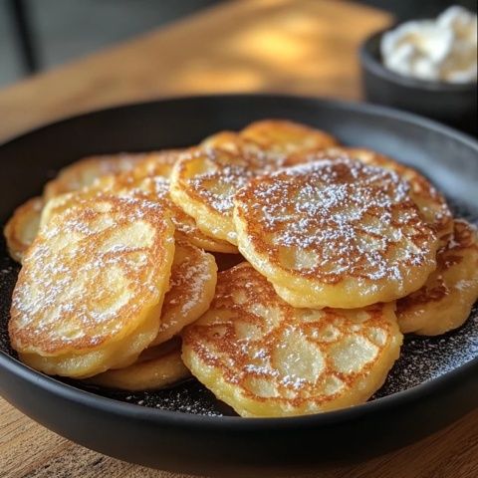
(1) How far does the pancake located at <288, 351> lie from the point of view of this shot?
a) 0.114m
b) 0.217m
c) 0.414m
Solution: c
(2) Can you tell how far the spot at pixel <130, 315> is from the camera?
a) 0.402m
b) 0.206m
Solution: a
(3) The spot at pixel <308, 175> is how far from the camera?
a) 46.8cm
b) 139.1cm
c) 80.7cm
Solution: a
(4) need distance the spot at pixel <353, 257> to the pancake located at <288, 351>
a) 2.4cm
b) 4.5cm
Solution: b
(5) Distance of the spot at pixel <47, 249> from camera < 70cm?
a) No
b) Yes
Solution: b
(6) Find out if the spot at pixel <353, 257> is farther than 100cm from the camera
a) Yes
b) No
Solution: b
